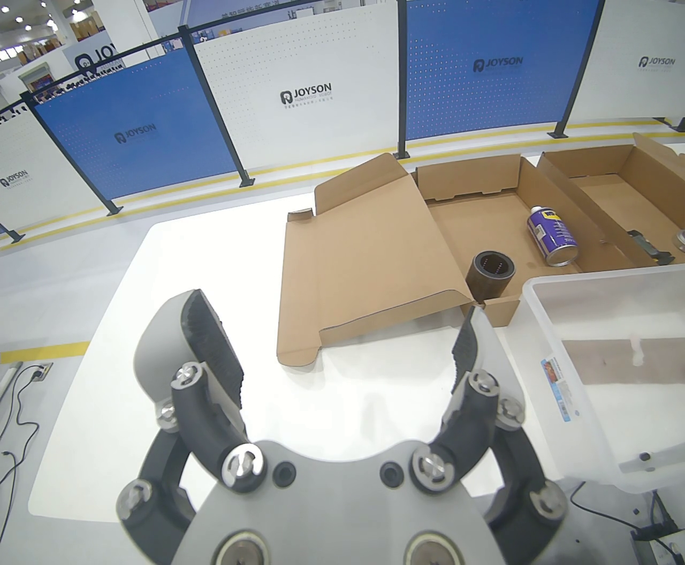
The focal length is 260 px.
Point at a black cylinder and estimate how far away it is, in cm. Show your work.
Pixel: (491, 271)
Edge pixels: (471, 266), (505, 287)
Apparent span = sqrt((505 - 471)^2 + (287 - 266)^2) = 40 px
True span ≈ 4.8 cm
Distance from the camera = focal length * true span / apparent span = 260 * 4.8 / 40 = 31.2 cm
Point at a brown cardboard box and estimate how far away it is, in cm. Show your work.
Pixel: (370, 264)
Edge pixels: (281, 283), (435, 224)
Apparent span = sqrt((435 - 281)^2 + (283 - 224)^2) = 165 px
True span ≈ 26.7 cm
Distance from the camera = focal length * true span / apparent span = 260 * 26.7 / 165 = 42.1 cm
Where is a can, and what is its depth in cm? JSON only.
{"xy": [557, 246], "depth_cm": 36.2}
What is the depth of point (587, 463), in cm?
22.5
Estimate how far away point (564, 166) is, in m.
0.488
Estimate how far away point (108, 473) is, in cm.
30.0
